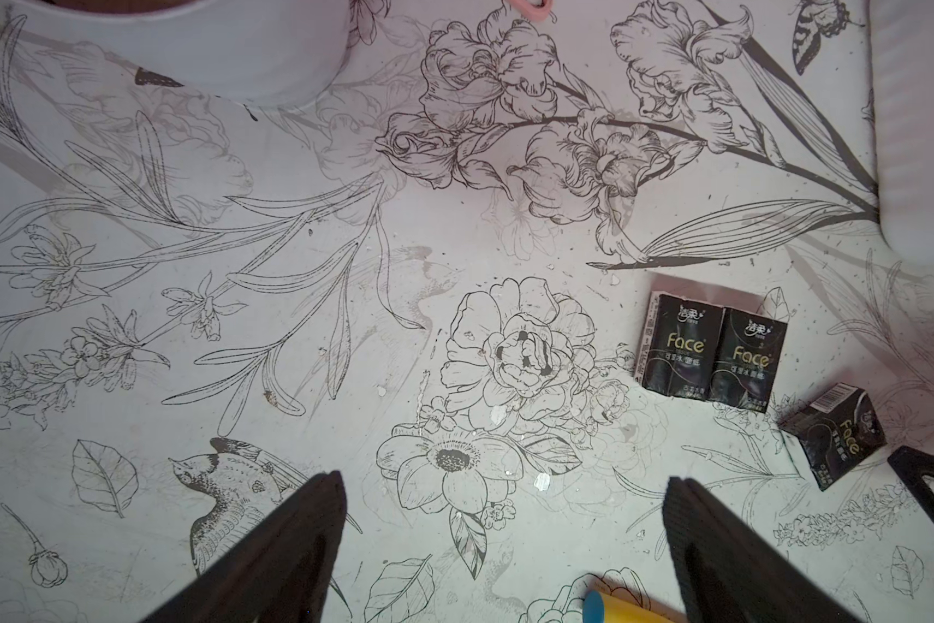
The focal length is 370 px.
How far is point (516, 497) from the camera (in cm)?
25.7
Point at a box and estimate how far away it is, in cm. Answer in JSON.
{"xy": [751, 334], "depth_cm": 24.8}
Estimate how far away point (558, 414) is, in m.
0.26
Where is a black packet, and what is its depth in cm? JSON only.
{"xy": [682, 324], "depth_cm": 24.2}
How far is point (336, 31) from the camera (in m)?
0.19
